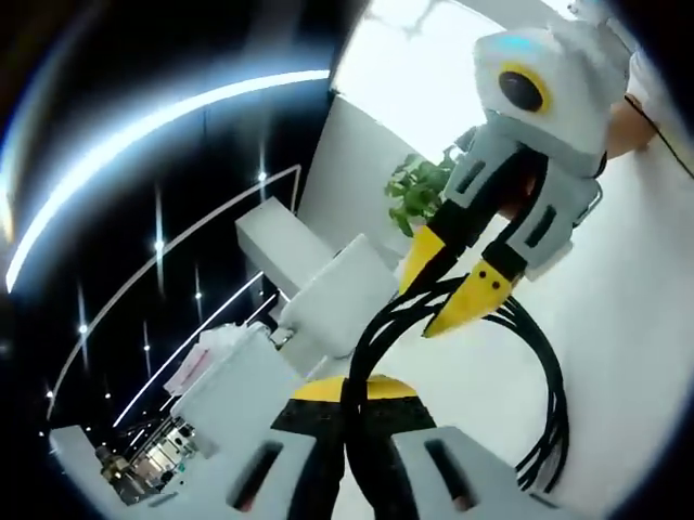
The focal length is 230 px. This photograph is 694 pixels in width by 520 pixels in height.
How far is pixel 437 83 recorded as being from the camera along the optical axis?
67.04 inches

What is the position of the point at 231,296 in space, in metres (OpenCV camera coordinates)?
(-2.786, 0.726, 4.594)

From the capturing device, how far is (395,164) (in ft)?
8.652

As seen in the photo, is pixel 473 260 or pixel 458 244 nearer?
pixel 458 244

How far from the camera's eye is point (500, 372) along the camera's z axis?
0.548 feet

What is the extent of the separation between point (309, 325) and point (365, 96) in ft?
9.076

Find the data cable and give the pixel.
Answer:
(548,379)

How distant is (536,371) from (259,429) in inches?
27.03

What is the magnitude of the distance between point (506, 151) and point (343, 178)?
3.459 metres

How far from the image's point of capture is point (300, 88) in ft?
6.919

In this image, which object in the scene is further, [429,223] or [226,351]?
[226,351]

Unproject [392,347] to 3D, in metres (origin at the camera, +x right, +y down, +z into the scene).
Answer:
(0.078, 0.176, 0.458)

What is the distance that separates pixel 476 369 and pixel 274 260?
2888 mm

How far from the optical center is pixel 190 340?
3945mm

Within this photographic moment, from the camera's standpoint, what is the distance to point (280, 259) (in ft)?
9.396

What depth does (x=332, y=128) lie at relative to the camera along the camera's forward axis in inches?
111.62

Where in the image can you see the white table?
(640,314)

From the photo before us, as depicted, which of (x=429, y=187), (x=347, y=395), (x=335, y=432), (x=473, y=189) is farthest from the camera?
(x=429, y=187)

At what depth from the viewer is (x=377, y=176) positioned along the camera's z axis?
2920 millimetres
